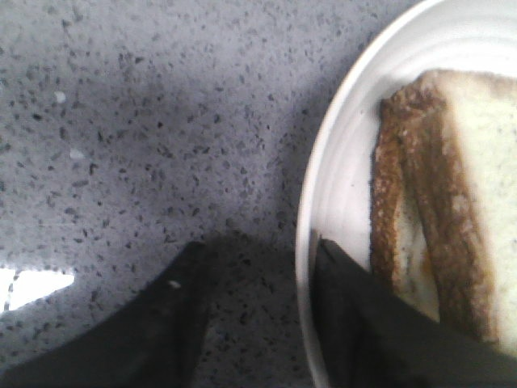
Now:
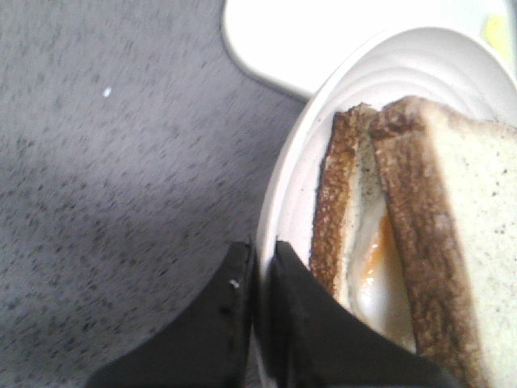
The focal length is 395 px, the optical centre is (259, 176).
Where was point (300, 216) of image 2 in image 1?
moved
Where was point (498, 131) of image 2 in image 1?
out of view
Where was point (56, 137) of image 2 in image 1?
[172, 45]
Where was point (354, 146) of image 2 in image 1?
moved
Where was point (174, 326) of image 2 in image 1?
on the gripper
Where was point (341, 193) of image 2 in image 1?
moved
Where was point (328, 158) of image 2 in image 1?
moved
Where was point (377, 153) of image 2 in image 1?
moved
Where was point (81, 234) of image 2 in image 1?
[223, 192]
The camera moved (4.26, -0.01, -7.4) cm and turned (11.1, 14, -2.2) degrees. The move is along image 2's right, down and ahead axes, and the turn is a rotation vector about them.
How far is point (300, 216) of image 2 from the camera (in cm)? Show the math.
Same point in image 1: it moved, so can't triangulate
Depth ≈ 15.7 cm
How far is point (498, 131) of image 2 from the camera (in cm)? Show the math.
Same point in image 1: out of view, so can't triangulate
Depth ≈ 16.7 cm
